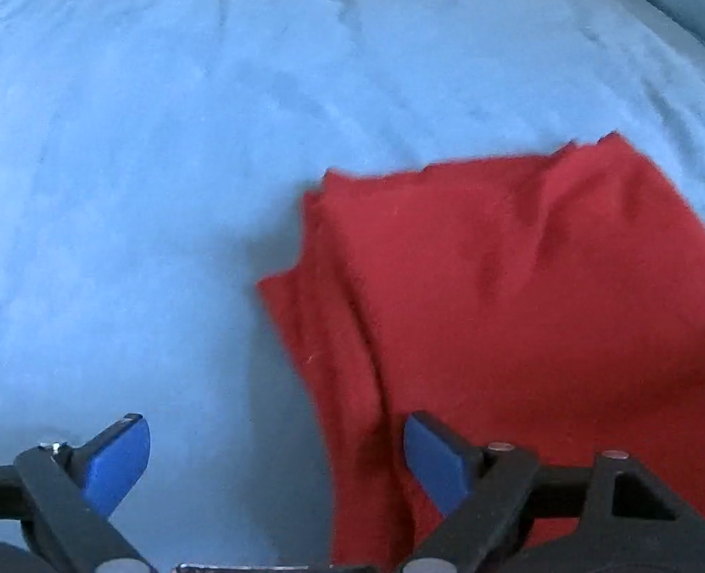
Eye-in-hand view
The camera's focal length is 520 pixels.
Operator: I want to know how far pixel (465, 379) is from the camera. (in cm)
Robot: It's 18.1cm away.
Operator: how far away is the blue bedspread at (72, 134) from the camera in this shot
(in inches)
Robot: That's 10.5in.
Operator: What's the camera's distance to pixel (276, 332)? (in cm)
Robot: Somewhere near 19.4cm.
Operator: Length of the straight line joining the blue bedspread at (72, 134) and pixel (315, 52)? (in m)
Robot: My estimate is 0.178m.
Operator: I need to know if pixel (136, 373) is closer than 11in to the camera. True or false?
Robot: True.
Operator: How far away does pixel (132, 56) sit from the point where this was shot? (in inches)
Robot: I'd say 13.1in.
